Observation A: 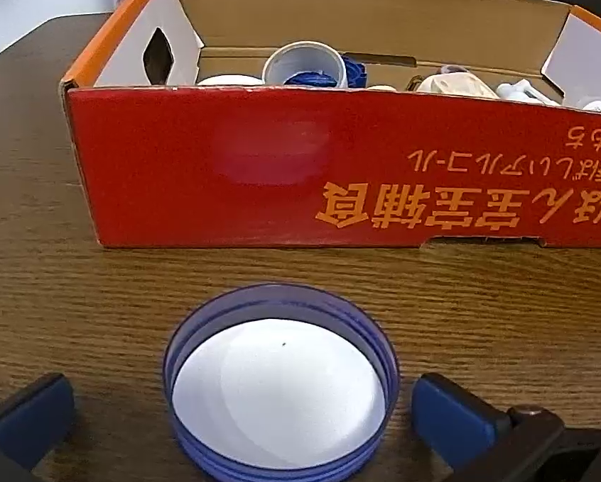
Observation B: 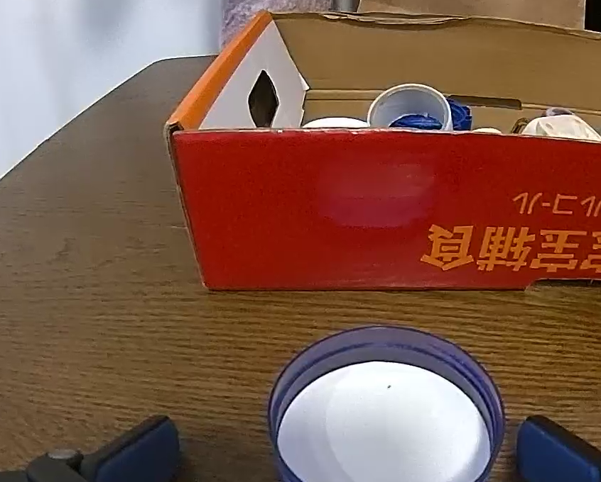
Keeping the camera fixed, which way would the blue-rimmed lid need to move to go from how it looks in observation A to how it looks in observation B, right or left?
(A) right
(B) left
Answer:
A
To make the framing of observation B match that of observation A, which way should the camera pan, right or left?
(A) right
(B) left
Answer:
A
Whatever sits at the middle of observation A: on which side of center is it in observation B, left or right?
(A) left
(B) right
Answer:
B
